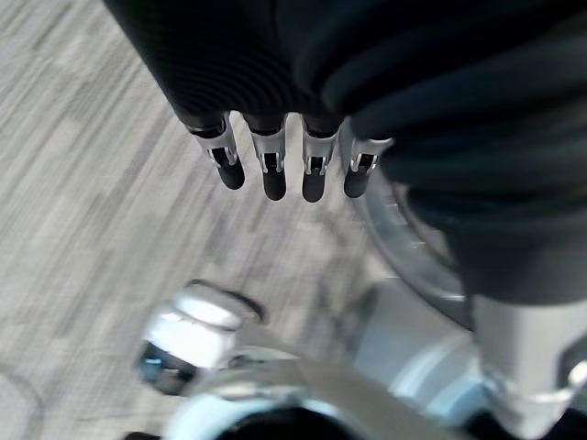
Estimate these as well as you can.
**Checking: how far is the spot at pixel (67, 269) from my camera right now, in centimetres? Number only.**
47.8

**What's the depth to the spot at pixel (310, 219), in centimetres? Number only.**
63.2

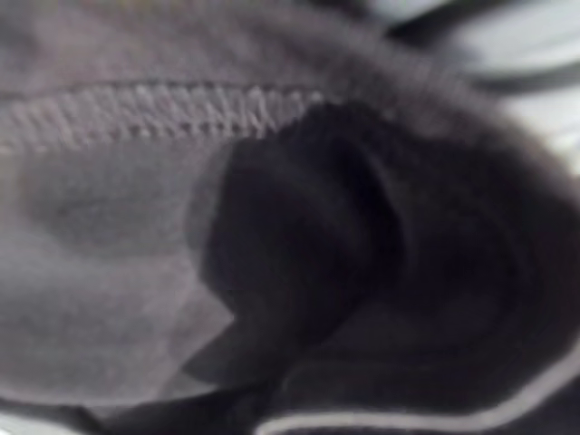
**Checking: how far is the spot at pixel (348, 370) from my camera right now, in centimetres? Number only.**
7.7

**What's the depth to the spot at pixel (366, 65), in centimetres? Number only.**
6.8

